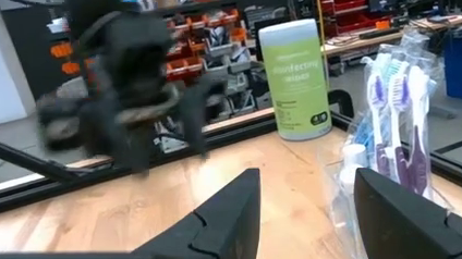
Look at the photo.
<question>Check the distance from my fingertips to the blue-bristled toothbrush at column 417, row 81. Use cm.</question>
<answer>~19.6 centimeters</answer>
